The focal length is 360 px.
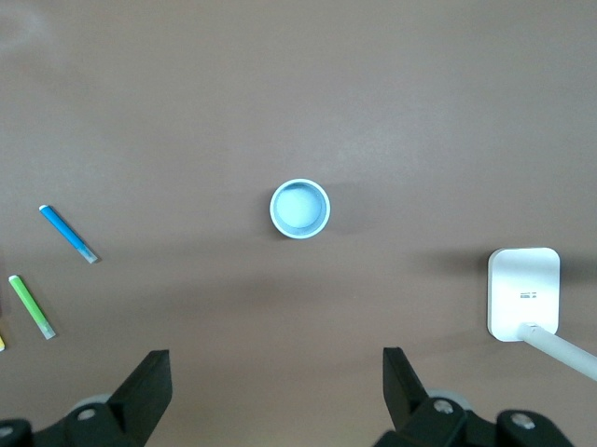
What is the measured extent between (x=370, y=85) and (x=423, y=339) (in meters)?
0.46

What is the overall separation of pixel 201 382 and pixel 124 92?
539 millimetres

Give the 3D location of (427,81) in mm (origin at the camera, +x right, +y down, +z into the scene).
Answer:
(215, -244, 609)

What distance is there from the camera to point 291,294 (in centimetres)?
65.1

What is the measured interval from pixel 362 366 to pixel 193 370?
314mm

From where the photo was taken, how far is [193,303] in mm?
655

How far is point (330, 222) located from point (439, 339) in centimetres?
29.6

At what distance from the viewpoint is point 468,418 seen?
104mm

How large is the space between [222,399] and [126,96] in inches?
22.65

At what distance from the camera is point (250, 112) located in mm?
618

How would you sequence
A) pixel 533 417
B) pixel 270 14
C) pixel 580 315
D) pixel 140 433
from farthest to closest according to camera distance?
pixel 580 315
pixel 270 14
pixel 140 433
pixel 533 417

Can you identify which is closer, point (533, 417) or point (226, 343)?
point (533, 417)

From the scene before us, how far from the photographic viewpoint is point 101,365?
670mm

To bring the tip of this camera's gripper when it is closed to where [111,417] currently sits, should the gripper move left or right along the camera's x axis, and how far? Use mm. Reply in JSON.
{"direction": "left", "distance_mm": 44}

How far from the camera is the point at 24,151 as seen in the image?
62.9cm

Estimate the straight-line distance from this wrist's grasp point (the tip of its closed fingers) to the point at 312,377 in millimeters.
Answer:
552

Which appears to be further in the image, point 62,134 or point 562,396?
point 562,396

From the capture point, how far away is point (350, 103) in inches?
24.21

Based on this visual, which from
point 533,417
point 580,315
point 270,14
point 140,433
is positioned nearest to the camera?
point 533,417

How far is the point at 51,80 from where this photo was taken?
61.6 cm

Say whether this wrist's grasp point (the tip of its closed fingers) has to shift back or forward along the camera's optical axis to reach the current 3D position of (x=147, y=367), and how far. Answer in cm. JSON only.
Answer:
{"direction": "back", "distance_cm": 3.2}

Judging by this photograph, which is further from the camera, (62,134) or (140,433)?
(62,134)

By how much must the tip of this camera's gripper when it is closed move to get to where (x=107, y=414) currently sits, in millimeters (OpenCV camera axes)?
(-46, -4, -59)

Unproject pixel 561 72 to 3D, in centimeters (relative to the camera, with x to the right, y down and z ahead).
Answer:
(44.0, -25.9, 60.4)

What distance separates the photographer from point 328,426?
678mm

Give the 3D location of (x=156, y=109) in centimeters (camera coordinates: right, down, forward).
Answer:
(-24.9, -20.0, 62.0)

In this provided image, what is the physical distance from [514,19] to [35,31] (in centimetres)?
80.6
